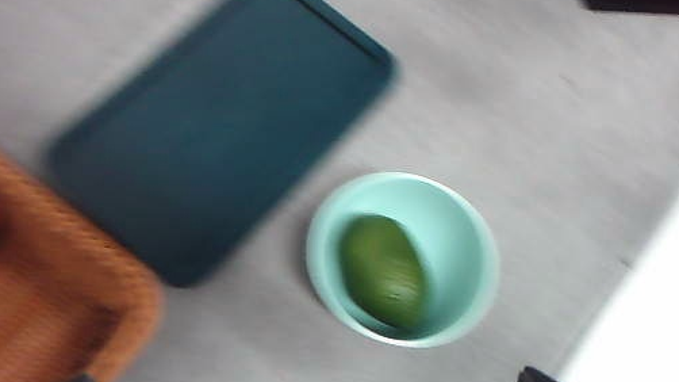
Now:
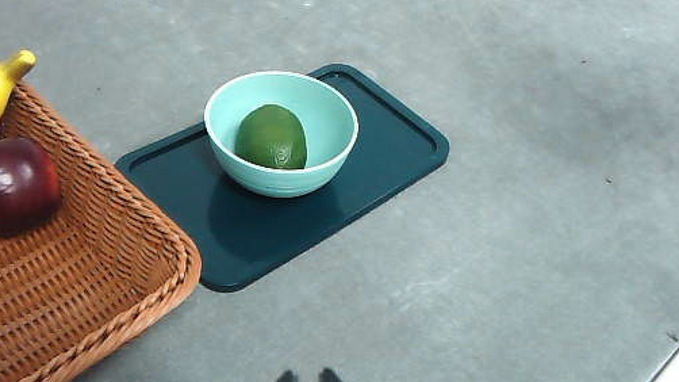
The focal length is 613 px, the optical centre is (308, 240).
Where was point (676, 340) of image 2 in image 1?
[625, 264]
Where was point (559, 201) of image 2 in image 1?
[514, 118]
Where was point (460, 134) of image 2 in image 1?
[407, 48]
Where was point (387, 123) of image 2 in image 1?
[327, 49]
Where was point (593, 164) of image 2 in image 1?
[550, 63]
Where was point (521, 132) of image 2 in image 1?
[473, 32]
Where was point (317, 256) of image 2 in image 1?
[272, 232]
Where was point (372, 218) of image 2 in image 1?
[323, 176]
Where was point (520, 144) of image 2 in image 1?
[472, 49]
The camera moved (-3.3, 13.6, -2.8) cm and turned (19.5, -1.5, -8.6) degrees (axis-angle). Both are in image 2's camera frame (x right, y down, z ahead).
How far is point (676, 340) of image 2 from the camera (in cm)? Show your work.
Match in image 1: (625, 264)
Lens distortion: small
Corrected for the turn = (625, 264) rotated by (-19.5, 1.5, 8.6) degrees = (651, 542)
Shift in y = 542 - 340 = 202 px
Pixels from centre = 542 - 240 = 302 px
Depth = (focal length × move down - pixels from centre × move ahead) / shift = (613 × 13.6 - 302 × (-2.8)) / 202 = (8336.8 - (-845.6)) / 202 = 9182.4 / 202 = 45.5 cm
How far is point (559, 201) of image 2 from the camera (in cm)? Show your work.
Match in image 1: (514, 118)
Lens distortion: small
Corrected for the turn = (514, 118) rotated by (-19.5, 1.5, 8.6) degrees = (532, 362)
Shift in y = 362 - 201 = 161 px
Pixels from centre = 362 - 240 = 122 px
Depth = (focal length × move down - pixels from centre × move ahead) / shift = (613 × 13.6 - 122 × (-2.8)) / 161 = (8336.8 - (-341.6)) / 161 = 8678.4 / 161 = 53.9 cm
